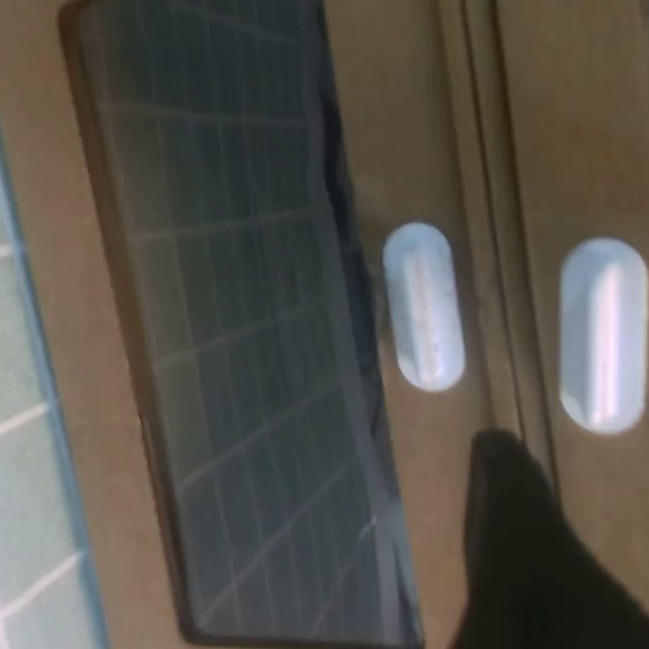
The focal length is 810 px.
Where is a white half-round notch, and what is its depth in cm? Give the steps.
Position in the image: (605, 276)
Edge pixels: (601, 433), (606, 238)
Apparent span = sqrt((606 - 601)**2 + (433 - 238)**2) = 195 px
Real span ~ 4.4 cm
Depth = focal length * real span / apparent span = 810 * 4.4 / 195 = 18.3 cm
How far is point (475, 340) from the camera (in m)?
0.193
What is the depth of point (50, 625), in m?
0.245
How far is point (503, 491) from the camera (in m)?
0.092
